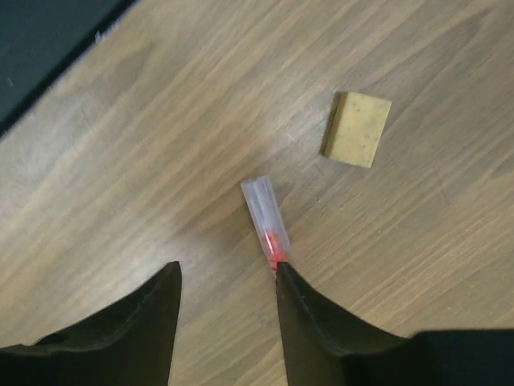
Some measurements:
Query: Estimate the left/right move needed to align the gripper with the pink-capped marker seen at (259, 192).
Result: right: 1.5 cm
Query: Gripper needs to go left or right to reach the tan eraser cube?
Result: right
Query: Estimate the camera's range to the tan eraser cube.
Result: 16.7 cm
